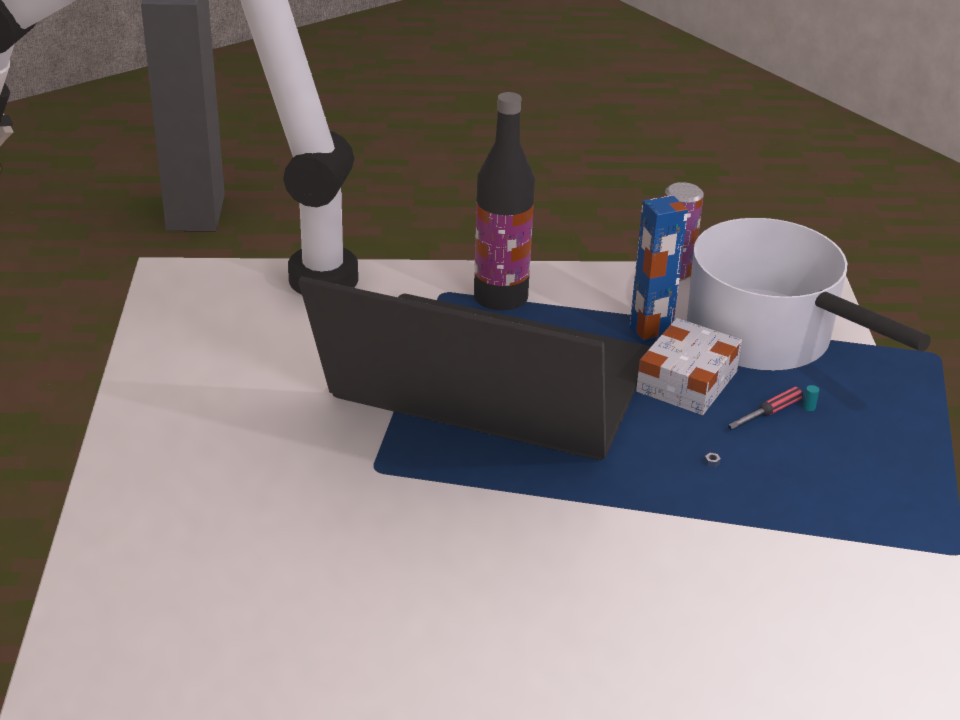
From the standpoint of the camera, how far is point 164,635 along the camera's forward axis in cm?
150.9

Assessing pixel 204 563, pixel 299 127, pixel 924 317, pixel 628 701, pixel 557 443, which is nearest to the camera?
pixel 628 701

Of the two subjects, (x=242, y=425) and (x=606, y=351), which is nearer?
(x=242, y=425)

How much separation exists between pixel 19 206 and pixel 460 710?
9.581 feet

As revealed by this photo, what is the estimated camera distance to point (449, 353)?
1680 millimetres

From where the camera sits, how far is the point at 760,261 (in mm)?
2046

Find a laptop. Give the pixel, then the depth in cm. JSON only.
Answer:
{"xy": [473, 367], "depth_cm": 168.7}

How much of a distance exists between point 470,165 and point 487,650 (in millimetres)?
2868

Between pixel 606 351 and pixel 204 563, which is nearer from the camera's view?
pixel 204 563

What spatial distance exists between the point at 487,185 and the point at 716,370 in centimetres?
38.2

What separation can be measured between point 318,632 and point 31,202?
2785mm

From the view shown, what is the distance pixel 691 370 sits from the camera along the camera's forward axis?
1.82 m

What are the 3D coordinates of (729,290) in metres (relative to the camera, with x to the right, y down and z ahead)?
(0.318, -0.088, 1.871)

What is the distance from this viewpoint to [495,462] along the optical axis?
174.9cm

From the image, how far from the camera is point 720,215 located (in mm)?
4046

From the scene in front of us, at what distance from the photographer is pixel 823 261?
78.27 inches

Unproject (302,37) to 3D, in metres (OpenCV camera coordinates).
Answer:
(-0.598, -1.086, 4.946)

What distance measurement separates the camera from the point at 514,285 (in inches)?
78.58
